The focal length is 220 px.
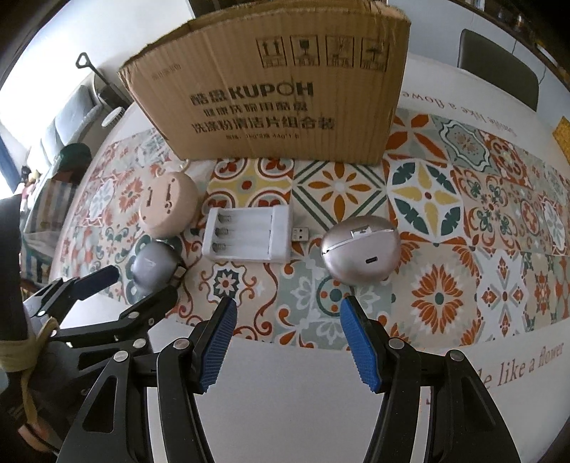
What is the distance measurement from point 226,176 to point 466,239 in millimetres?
255

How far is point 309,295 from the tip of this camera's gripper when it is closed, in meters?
0.042

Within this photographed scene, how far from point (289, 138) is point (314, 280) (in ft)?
0.414

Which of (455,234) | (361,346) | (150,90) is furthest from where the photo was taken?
(455,234)

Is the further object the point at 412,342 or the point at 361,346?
the point at 412,342

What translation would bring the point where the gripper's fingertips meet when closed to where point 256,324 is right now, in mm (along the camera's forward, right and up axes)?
(36, -26, -26)

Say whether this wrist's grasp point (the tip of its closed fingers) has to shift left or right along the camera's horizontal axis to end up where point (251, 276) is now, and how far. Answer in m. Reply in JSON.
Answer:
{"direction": "left", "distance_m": 0.031}

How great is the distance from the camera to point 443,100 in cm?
23.3

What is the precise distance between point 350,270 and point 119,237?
0.274m

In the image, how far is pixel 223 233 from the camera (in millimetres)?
187

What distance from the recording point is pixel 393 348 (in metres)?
0.072

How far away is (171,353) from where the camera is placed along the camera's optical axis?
6.7 cm

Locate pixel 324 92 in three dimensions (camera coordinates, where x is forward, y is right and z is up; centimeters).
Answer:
(12.7, 2.6, 10.9)

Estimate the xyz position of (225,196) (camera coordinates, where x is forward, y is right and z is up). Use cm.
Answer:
(21.2, -6.4, 4.9)

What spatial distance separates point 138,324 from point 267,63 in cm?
18.3

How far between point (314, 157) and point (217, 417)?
0.851 feet

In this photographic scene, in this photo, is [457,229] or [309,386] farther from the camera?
[457,229]

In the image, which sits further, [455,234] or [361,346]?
[455,234]

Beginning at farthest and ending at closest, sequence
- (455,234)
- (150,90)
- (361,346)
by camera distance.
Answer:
(455,234)
(150,90)
(361,346)

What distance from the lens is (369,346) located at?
0.251ft

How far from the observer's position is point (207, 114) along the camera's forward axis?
16.0 cm

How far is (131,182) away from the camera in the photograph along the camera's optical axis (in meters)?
0.254

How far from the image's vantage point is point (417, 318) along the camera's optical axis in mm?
147

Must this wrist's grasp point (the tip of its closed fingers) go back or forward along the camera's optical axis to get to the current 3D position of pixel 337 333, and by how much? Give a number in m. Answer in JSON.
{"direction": "forward", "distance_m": 0.025}

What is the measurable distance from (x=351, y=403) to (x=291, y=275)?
4.61 inches

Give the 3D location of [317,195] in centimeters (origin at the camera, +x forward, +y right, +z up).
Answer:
(19.7, 2.7, 4.6)

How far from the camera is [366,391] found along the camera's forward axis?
135mm
